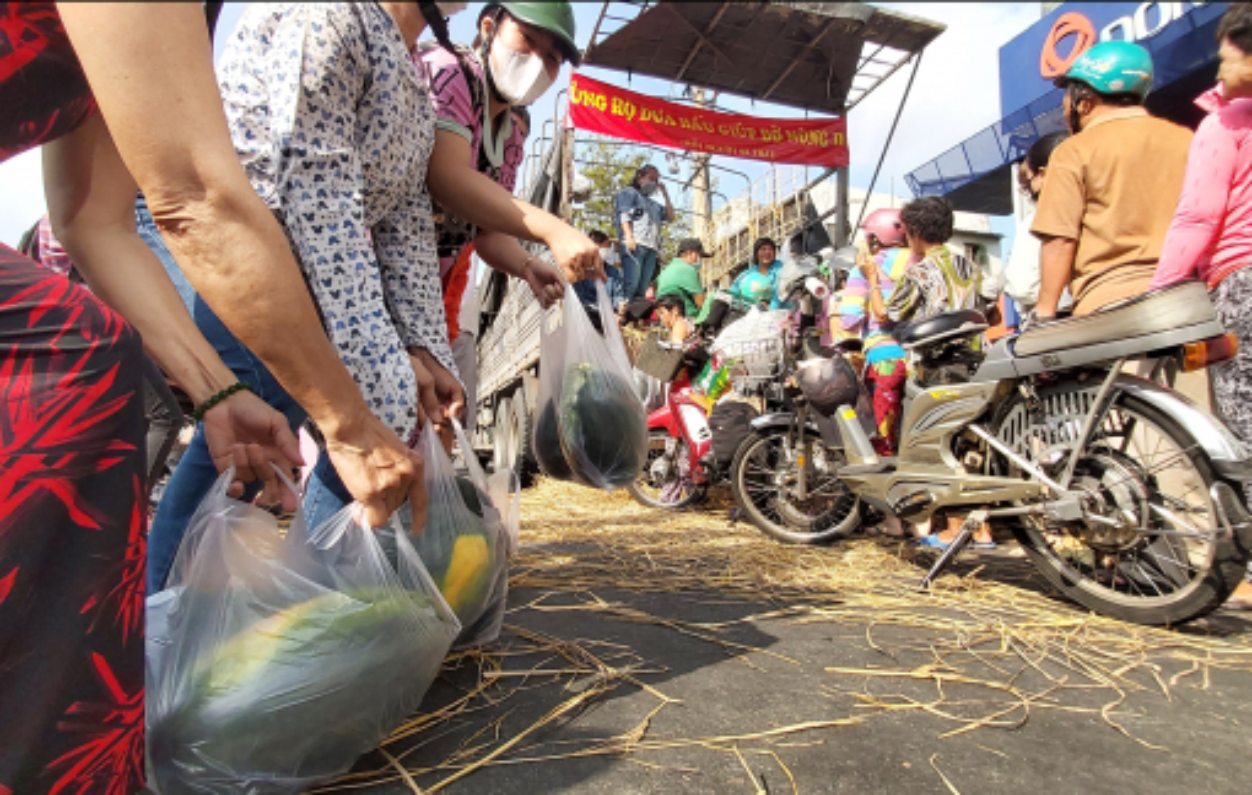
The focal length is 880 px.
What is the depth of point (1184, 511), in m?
1.806
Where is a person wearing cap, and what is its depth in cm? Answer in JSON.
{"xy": [1108, 185], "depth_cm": 212.9}
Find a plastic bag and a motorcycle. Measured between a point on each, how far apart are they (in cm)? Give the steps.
Plastic bag: pixel (502, 553), depth ≈ 148.4 cm
Motorcycle: pixel (691, 418), depth ≈ 369.9 cm
Offset in the image plane ≈ 51.6 cm
Depth offset = 369.9 - 148.4 = 221.5 cm
Straight-line distance = √(offset in the image plane² + depth offset²) = √(51.6² + 221.5²) = 227.4 cm
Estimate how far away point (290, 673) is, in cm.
104.0
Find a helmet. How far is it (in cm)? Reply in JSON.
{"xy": [1113, 69], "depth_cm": 216.6}
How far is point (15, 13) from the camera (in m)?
0.814
